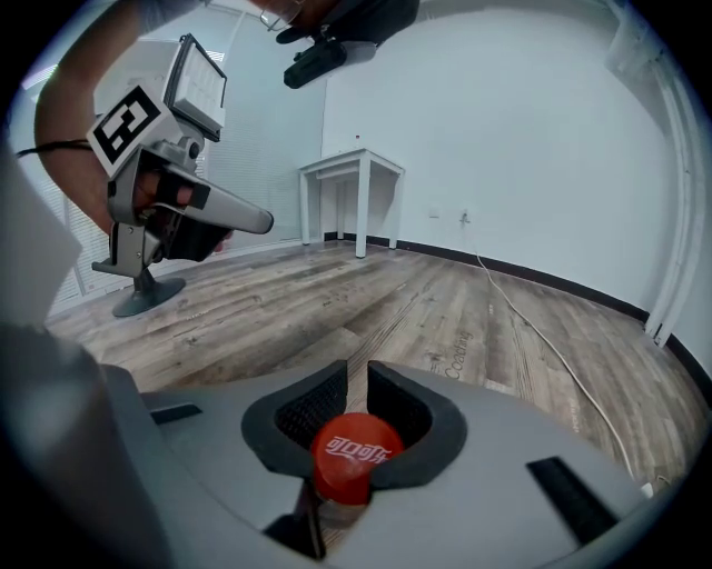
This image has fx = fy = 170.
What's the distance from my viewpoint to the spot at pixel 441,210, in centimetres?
125.5 centimetres
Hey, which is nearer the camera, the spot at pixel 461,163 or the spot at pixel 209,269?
the spot at pixel 209,269
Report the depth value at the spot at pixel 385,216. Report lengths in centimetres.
158.4 centimetres
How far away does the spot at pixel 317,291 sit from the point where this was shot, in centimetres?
67.5 centimetres
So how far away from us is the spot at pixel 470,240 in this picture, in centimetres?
117.7 centimetres
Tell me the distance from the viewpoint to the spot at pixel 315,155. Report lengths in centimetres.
148.7 centimetres
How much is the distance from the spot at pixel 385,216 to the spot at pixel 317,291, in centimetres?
120.6 centimetres
